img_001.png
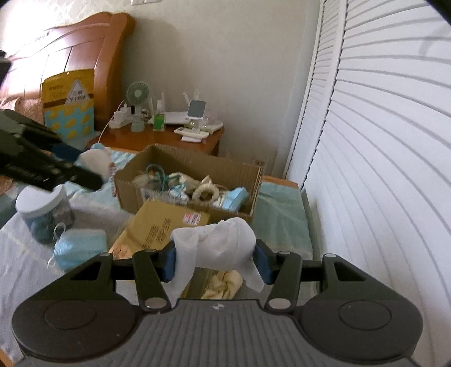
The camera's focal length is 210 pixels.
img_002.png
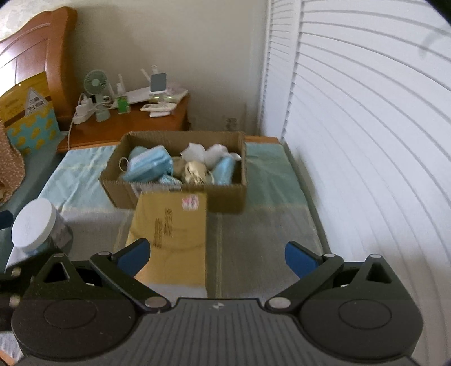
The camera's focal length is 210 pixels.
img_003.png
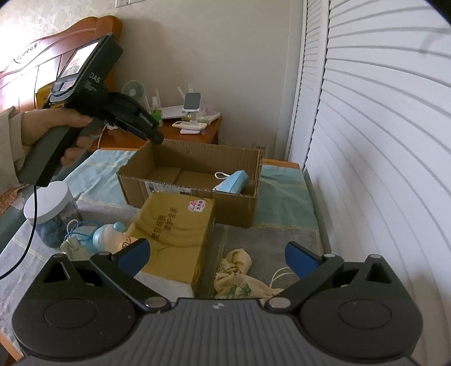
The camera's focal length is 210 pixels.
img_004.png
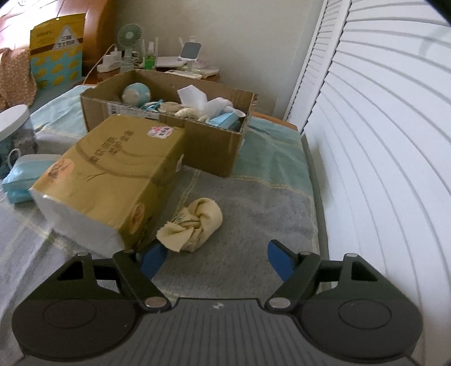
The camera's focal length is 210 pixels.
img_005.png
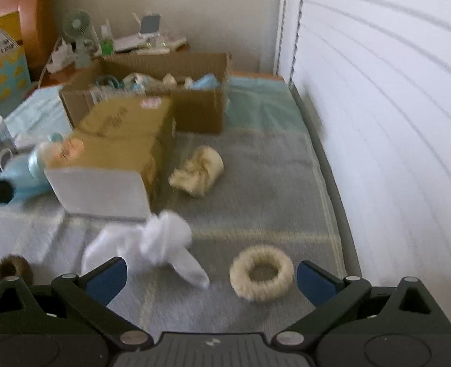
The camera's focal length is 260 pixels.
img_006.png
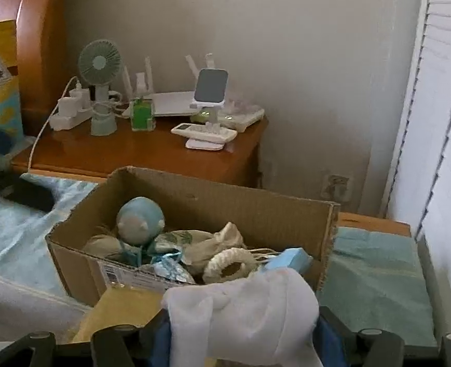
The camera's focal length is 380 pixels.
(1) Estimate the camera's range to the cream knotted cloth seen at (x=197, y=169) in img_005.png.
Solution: About 24.5 cm.
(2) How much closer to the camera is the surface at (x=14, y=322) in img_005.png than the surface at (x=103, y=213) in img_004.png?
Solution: 7.5 cm.
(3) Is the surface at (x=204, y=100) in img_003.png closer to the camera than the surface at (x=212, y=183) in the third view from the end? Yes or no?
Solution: No.
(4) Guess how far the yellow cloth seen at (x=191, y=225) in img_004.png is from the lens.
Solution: About 16.8 cm.
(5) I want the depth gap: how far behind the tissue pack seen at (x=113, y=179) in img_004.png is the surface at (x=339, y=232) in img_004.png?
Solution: About 6.4 cm.
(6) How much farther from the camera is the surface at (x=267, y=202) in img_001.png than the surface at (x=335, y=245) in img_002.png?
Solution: 12.7 cm.
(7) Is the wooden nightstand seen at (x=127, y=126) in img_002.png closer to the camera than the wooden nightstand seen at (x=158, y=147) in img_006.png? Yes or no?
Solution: Yes.
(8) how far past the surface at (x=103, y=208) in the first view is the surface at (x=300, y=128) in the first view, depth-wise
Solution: About 47.6 cm.
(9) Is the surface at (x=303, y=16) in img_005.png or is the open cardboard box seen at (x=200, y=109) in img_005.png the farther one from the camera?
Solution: The surface at (x=303, y=16) in img_005.png.
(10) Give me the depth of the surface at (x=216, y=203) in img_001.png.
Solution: About 34.5 cm.
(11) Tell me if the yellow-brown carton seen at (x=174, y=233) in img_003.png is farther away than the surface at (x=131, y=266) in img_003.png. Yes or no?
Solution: Yes.
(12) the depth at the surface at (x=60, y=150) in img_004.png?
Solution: About 23.5 cm.
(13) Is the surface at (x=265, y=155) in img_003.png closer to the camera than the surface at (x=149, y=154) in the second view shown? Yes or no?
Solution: No.
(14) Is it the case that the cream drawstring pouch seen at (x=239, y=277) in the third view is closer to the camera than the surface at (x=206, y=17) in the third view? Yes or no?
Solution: Yes.
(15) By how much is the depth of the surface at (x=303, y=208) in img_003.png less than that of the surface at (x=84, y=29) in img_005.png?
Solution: 32.1 cm.
